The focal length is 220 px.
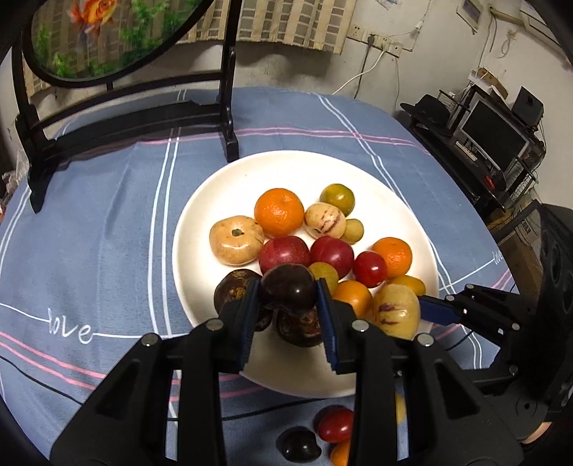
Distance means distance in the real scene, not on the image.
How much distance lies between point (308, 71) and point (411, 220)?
35.17 inches

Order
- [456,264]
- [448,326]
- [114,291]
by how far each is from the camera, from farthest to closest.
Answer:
[456,264] → [448,326] → [114,291]

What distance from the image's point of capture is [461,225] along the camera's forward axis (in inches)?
10.99

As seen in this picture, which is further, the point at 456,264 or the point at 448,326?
the point at 456,264

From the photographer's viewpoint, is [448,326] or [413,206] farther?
[413,206]

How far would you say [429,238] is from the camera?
0.249 metres

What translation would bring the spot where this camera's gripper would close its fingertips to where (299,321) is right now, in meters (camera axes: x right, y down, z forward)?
(0.010, 0.031, 0.015)

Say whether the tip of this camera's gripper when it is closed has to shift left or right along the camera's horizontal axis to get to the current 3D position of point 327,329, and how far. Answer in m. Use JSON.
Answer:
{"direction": "right", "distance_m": 0.017}

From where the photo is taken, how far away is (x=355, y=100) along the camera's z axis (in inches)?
18.98

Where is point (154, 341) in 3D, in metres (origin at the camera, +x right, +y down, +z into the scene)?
(-0.049, 0.042, 0.063)

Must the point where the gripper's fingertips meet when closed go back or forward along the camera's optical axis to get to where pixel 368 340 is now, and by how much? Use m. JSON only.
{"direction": "back", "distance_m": 0.062}

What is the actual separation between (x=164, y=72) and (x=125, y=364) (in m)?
0.990

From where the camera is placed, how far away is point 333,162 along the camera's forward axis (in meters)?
0.262

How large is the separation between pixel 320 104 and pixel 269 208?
0.344m

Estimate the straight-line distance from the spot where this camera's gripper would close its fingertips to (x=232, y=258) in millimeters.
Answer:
56

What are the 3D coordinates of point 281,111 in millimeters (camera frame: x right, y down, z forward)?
(-8, -213, 366)

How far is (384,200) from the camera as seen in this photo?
248 millimetres

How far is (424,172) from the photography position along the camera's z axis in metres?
0.336

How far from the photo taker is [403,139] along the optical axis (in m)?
0.388

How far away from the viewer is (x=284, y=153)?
25.0 cm

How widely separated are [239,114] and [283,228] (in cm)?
26.8

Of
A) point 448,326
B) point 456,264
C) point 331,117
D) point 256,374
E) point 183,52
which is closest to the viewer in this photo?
point 256,374

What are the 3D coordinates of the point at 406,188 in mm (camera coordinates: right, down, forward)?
(185, -60, 297)

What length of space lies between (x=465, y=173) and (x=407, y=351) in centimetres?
105.5

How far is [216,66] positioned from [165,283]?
35.15 inches

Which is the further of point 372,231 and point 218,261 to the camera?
point 372,231

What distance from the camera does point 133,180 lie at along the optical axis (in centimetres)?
22.3
